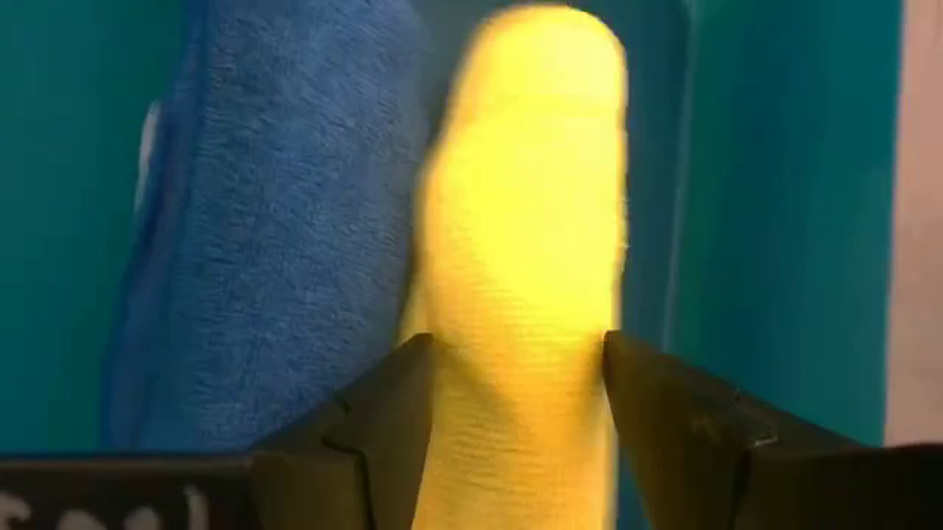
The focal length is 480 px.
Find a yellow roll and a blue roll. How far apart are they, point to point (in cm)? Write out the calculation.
Yellow roll: pixel (525, 221), depth ≈ 10.1 cm
Blue roll: pixel (265, 221), depth ≈ 9.5 cm
Gap in the image plane ≈ 5.2 cm
Depth gap = 10.1 - 9.5 = 0.6 cm
Distance = √(gap in the image plane² + depth gap²) = √(5.2² + 0.6²) = 5.2 cm
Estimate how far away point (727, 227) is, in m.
0.167
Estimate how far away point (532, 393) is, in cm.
9.8
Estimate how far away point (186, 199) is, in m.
0.092
